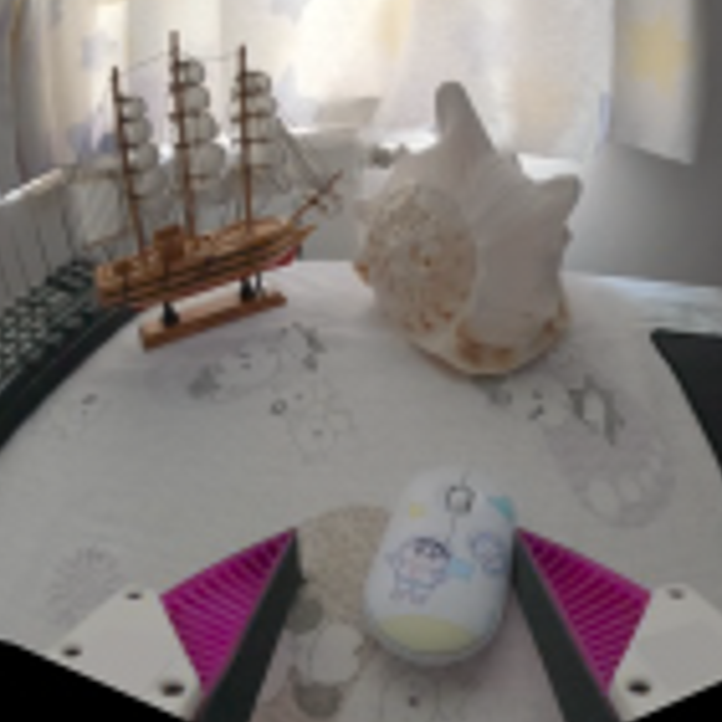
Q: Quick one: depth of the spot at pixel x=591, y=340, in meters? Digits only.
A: 0.337
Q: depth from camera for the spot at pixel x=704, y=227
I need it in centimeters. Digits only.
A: 60.5
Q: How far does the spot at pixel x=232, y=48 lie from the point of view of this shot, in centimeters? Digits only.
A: 44.1
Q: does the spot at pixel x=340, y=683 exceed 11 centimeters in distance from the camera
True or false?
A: True
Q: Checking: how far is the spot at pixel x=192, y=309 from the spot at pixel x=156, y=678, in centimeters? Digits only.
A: 33.9
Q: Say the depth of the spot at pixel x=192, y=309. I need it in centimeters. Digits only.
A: 36.9
